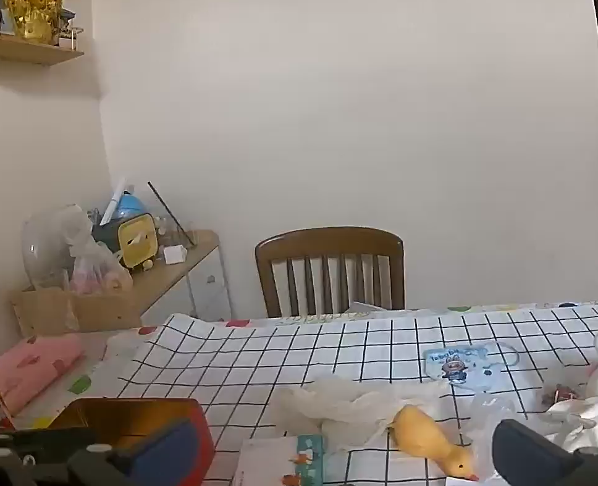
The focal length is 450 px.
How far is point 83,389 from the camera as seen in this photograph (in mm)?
640

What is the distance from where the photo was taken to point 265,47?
1.316m

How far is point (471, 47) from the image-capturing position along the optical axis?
4.030ft

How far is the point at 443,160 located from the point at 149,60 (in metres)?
0.977

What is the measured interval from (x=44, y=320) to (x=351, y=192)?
91.7 cm

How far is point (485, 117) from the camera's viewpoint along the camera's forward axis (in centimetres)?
126.9

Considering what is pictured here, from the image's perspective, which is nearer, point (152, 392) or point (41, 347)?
point (152, 392)

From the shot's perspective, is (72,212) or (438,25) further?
(438,25)

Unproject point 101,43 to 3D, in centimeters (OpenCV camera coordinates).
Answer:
(-67.8, -69.8, 136.8)

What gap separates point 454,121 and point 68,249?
109.4 centimetres

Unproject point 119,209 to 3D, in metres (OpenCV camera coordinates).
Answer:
(-0.540, -0.115, 1.317)

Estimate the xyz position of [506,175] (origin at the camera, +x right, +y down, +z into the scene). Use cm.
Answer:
(62.1, -22.4, 129.7)

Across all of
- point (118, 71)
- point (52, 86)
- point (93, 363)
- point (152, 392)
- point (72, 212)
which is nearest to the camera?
point (152, 392)

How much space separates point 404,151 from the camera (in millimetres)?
1328

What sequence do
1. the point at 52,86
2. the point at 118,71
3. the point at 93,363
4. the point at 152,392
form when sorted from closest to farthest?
the point at 152,392, the point at 93,363, the point at 52,86, the point at 118,71

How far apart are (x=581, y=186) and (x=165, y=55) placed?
1378 mm

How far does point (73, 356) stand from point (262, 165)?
0.841 metres

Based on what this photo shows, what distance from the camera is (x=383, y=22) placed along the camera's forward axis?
125.2cm

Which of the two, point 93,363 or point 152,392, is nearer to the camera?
point 152,392

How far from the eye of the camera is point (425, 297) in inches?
55.79

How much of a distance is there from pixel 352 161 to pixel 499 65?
544mm

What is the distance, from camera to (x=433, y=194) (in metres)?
1.344

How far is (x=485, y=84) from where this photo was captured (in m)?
1.246
